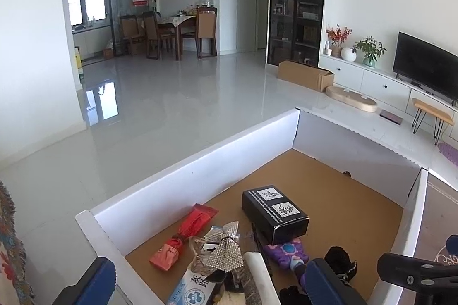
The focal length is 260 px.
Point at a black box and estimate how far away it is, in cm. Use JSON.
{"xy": [274, 212], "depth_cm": 34.9}
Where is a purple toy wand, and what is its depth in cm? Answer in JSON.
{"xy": [286, 253], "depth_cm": 32.5}
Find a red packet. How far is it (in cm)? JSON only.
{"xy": [183, 239], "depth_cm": 34.4}
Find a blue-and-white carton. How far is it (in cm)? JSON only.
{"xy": [193, 295], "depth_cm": 27.5}
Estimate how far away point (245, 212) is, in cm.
39.9
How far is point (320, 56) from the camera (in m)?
2.58
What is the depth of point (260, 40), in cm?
431.1
